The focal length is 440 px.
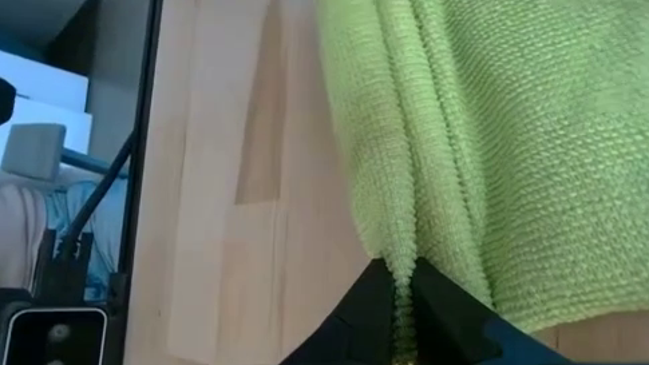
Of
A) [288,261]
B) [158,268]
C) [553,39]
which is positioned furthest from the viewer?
[158,268]

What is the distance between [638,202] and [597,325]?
0.087 ft

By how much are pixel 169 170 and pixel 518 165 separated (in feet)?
0.47

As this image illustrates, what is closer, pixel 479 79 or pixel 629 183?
pixel 629 183

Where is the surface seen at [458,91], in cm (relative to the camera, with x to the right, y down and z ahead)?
(3.6, -2.4, 11.5)

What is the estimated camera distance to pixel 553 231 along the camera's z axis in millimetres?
90

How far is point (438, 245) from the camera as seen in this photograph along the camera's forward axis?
102 mm

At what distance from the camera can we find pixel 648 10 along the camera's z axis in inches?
3.58

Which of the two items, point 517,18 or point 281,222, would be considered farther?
point 281,222

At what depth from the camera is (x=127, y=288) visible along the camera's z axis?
0.20m

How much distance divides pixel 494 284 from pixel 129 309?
0.17m

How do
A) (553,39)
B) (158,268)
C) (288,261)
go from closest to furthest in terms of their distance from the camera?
(553,39), (288,261), (158,268)

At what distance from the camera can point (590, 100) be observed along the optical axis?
9.2 centimetres

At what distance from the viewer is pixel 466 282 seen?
9.7cm

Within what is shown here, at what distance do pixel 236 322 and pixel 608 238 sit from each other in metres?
0.11

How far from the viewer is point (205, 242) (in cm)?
16.3

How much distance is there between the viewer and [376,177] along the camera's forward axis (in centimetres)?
11.1

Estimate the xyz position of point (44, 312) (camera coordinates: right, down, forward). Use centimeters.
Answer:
(-11.8, 5.5, 18.7)

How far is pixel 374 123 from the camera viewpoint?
0.12m

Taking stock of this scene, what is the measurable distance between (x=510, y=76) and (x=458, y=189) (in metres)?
0.03

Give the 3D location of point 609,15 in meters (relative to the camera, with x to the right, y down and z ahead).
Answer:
(0.065, -0.038, 0.095)

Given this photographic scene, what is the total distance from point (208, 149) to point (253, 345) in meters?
0.08

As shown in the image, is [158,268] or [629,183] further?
[158,268]
